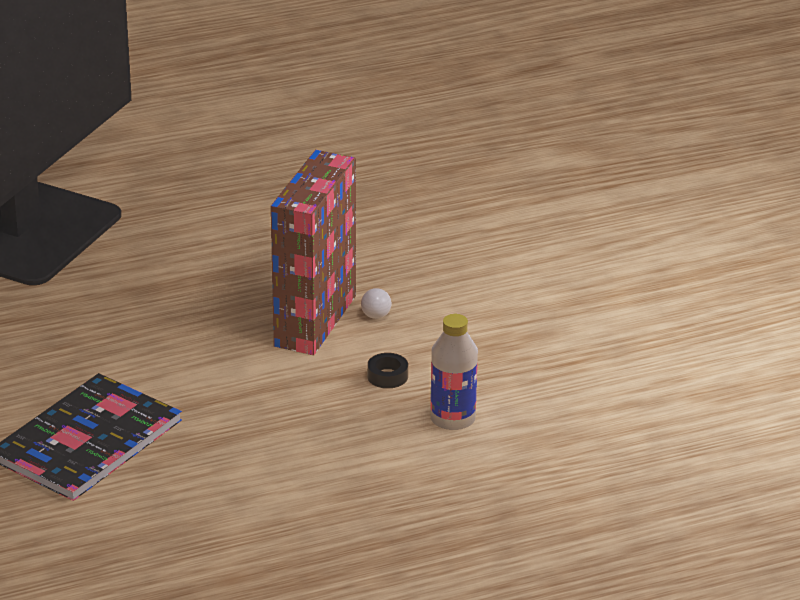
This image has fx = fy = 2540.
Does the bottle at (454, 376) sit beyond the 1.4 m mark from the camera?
yes
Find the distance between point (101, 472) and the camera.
The camera is 3.03 m from point (101, 472).
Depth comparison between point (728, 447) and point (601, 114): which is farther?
point (601, 114)
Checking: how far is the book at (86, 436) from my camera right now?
Close to 3.08 m.
